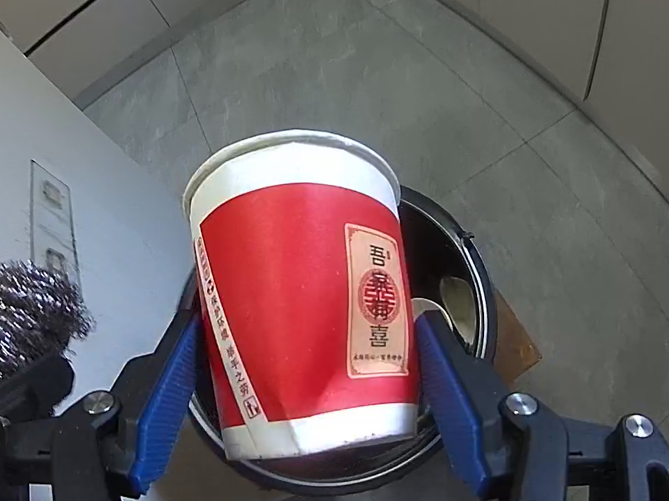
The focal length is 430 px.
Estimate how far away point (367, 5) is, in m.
1.505
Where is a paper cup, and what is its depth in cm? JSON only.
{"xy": [292, 216], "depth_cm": 10.5}
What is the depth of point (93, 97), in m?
1.815
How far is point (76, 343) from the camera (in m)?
0.376
